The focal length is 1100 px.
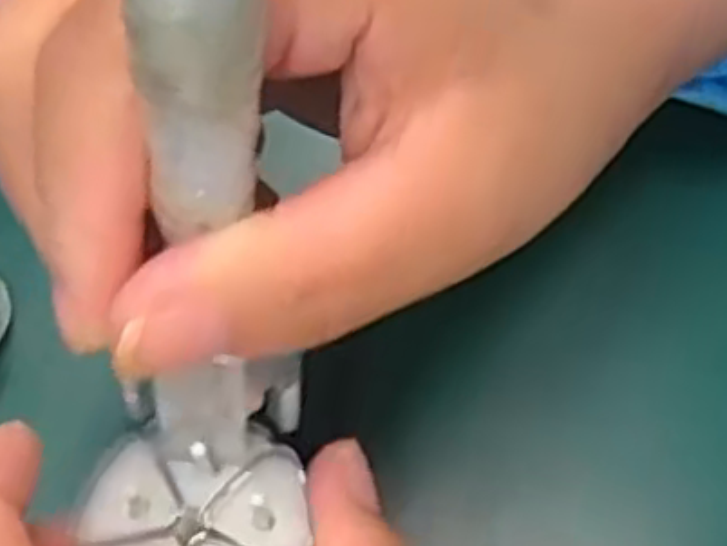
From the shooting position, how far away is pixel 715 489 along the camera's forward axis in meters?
0.286

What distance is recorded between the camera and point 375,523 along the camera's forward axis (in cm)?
19.0

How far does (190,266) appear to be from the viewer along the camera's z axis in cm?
15.4

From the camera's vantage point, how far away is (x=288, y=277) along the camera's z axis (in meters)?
0.156

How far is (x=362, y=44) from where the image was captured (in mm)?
158

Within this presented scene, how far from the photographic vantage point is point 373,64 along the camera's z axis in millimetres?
161

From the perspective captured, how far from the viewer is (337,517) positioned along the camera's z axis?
188 mm

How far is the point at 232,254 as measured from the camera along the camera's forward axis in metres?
0.154

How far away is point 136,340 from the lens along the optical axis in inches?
6.07
